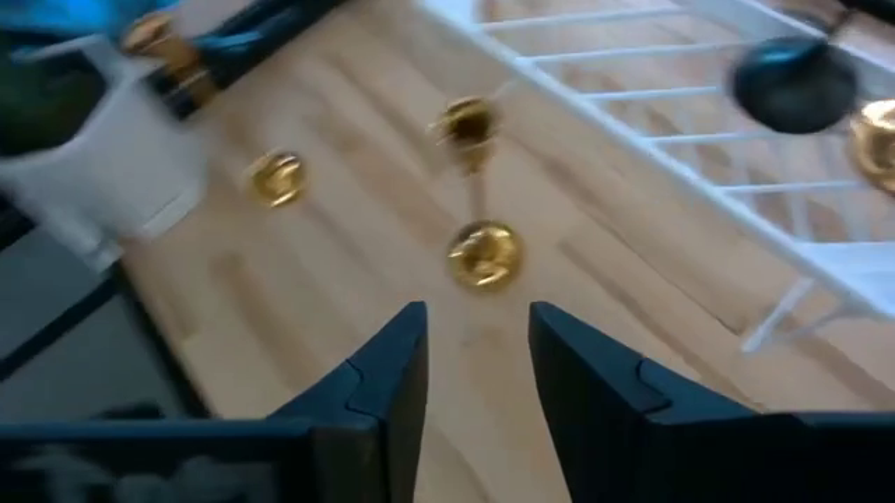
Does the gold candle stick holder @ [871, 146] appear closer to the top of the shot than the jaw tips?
yes

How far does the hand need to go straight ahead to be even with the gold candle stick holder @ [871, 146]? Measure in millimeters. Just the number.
155

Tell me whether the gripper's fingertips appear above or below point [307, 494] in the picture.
above

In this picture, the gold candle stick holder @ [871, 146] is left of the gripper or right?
right

